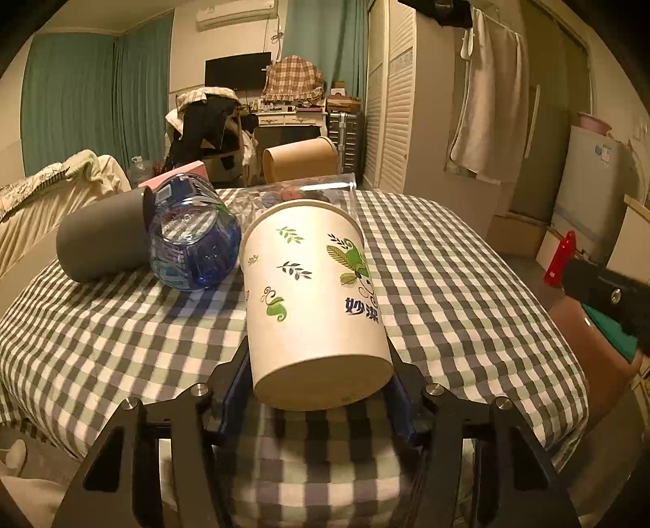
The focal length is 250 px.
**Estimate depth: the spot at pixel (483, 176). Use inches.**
approx. 40.3 inches

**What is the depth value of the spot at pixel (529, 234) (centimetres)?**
approx. 122.6 centimetres

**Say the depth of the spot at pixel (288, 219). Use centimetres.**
approx. 10.9 centimetres

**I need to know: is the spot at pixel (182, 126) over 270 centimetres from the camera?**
no

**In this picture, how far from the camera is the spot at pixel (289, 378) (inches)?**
approx. 3.0 inches

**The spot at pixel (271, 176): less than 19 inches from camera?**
yes

